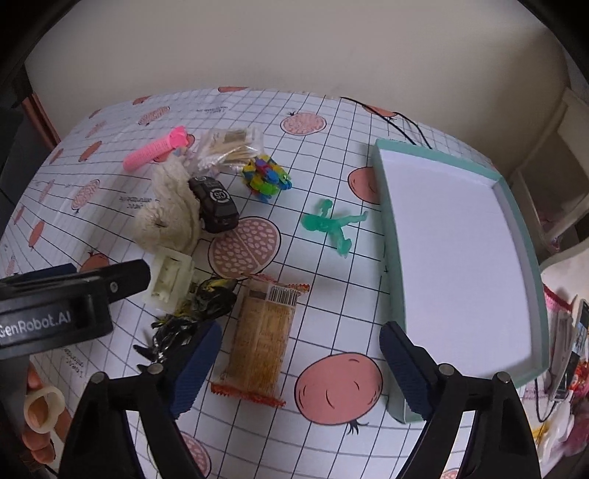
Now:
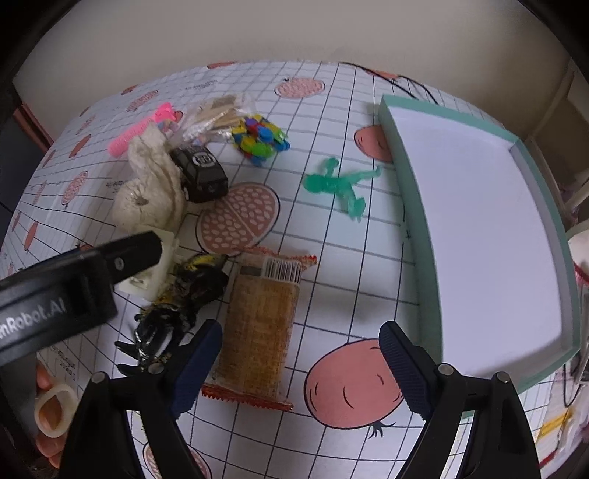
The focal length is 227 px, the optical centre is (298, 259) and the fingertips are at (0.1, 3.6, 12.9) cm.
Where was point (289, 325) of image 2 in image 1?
[285, 339]
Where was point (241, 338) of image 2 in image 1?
[248, 346]
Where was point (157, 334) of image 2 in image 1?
[174, 341]
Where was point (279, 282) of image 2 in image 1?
[279, 305]
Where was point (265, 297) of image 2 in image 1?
[268, 316]
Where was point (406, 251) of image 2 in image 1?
[383, 283]
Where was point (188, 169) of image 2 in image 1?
[205, 202]
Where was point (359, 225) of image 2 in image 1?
[345, 260]
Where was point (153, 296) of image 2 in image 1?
[173, 309]
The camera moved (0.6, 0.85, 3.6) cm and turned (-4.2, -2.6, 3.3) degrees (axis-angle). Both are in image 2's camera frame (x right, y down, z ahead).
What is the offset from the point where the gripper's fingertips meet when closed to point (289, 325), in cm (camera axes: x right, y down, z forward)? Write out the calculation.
Match in image 1: (285, 339)
Lens distortion: small
Without the rotation = (285, 339) rotated by (4.2, 2.6, -3.3) degrees = (300, 321)
Disparity in x = 300 - 289 = 11 px
Pixels from centre = 300 - 298 = 2 px
Depth = (focal length * move right - pixels from centre * move ahead) / disparity = (227 * 0.6 - 2 * 3.6) / 11 = (136.2 - 7.2) / 11 = 129 / 11 = 11.7 cm
Right of the camera = (x - centre x) * depth / focal length = (289 - 298) * 11.7 / 227 = -0.5 cm
Down from the camera = (y - centre y) * depth / focal length = (325 - 259) * 11.7 / 227 = 3.4 cm
From the fingertips = (right, down, depth) - fingertips = (-0.5, 3.4, 11.7) - (0.1, 3.6, 12.9) = (-0.6, -0.2, -1.2) cm
Between the fingers? yes
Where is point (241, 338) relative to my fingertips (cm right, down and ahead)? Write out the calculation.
Match in image 1: (248, 346)
Lens distortion: small
Without the rotation = (248, 346) rotated by (4.2, 2.6, -3.3) degrees = (264, 329)
Disparity in x = 264 - 241 = 23 px
Pixels from centre = 264 - 298 = -34 px
Depth = (focal length * move right - pixels from centre * move ahead) / disparity = (227 * 0.6 - (-34) * 3.6) / 23 = (136.2 - (-122.4)) / 23 = 258.6 / 23 = 11.2 cm
Right of the camera: about -3.0 cm
Down from the camera: about 4.2 cm
From the fingertips = (right, down, depth) - fingertips = (-3.0, 4.2, 11.2) - (0.1, 3.6, 12.9) = (-3.1, 0.6, -1.7) cm
Between the fingers? maybe
